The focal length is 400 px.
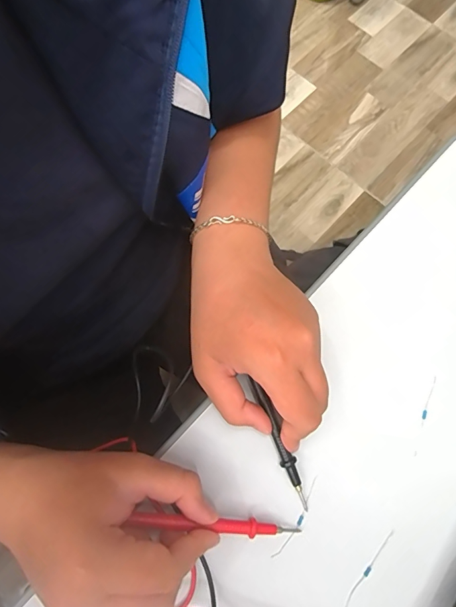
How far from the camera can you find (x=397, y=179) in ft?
3.399

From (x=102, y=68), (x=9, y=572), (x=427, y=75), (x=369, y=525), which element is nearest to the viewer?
(x=102, y=68)

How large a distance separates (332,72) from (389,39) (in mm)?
212

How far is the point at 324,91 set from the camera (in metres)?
1.094

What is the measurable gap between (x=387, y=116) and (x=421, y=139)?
11.2cm

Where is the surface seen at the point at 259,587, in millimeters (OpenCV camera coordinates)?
(19, 174, 248)

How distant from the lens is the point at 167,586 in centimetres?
20.4

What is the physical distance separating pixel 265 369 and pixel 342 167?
0.942 m

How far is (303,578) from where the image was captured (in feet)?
0.819

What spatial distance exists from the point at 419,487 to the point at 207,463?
0.465 ft

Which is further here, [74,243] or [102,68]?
[74,243]

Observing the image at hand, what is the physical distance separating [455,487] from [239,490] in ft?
0.469

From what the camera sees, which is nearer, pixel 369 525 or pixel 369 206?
pixel 369 525

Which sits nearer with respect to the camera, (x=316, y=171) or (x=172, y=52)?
(x=172, y=52)

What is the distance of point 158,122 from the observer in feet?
0.664

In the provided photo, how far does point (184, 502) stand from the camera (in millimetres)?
234

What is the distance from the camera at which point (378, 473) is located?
0.266m

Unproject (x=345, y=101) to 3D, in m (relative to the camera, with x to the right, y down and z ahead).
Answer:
(0.327, -0.563, 1.085)

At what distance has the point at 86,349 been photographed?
347 mm

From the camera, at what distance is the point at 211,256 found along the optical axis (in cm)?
25.8

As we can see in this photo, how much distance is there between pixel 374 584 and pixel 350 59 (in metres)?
1.272

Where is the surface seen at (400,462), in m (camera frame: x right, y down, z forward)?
(0.116, 0.107, 0.267)

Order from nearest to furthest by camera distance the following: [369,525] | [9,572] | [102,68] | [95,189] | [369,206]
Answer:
[102,68], [95,189], [369,525], [9,572], [369,206]
